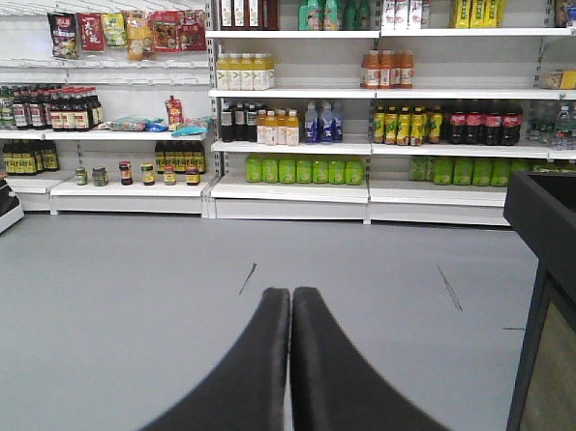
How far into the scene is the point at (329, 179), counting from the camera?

2786 mm

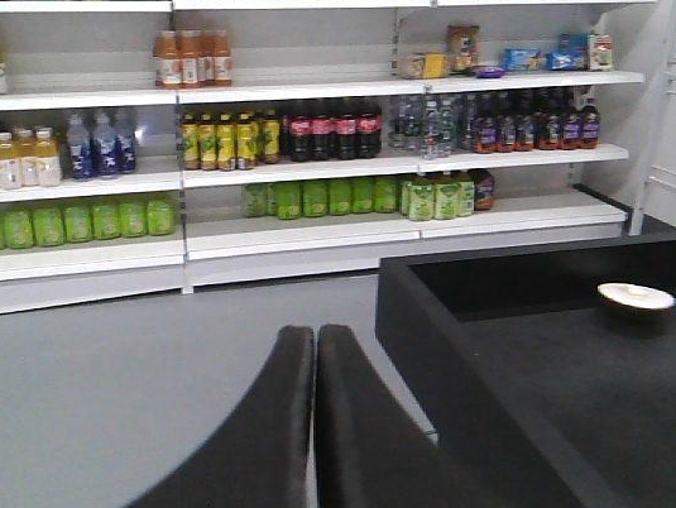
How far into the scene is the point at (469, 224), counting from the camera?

2527 mm

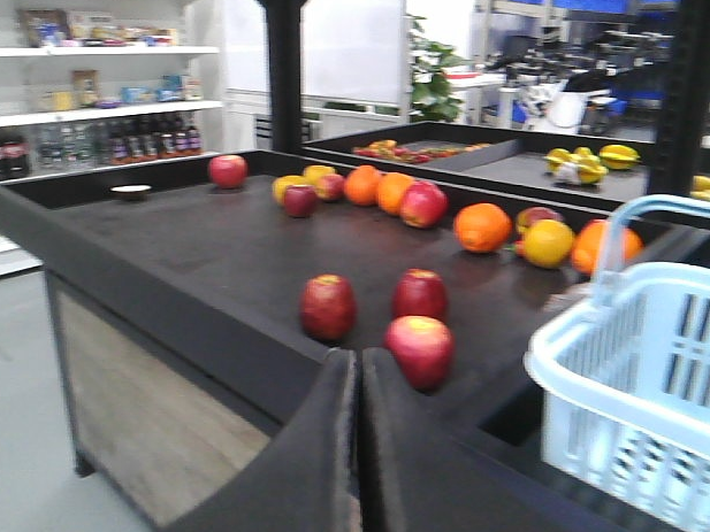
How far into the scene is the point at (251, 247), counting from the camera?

1067 mm

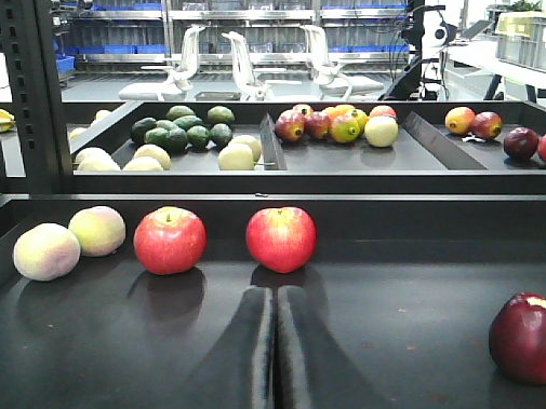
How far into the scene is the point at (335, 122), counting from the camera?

1392 mm

